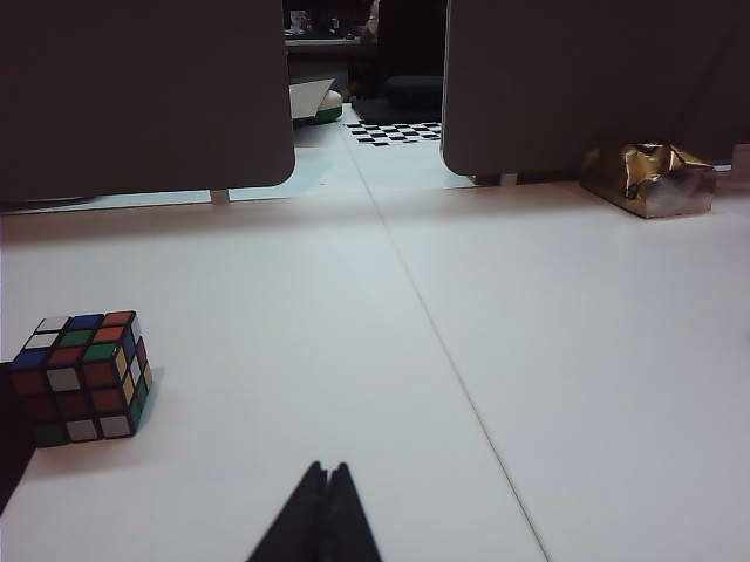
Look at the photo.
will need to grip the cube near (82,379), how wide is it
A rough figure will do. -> Best guess: 8 centimeters.
